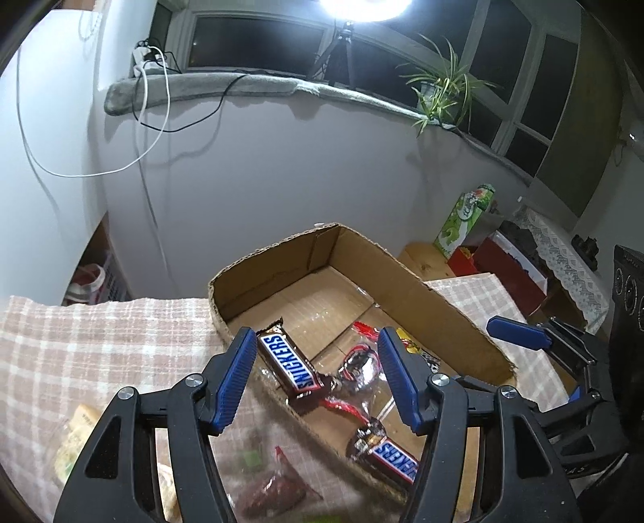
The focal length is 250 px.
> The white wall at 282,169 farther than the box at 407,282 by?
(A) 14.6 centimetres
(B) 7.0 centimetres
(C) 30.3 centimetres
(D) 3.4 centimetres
(C)
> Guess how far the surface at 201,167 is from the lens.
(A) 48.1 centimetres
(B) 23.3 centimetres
(A)
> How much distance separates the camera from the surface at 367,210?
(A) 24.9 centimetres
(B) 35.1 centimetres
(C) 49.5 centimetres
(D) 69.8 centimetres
(D)
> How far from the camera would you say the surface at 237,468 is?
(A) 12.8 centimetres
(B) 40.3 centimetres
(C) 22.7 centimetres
(A)
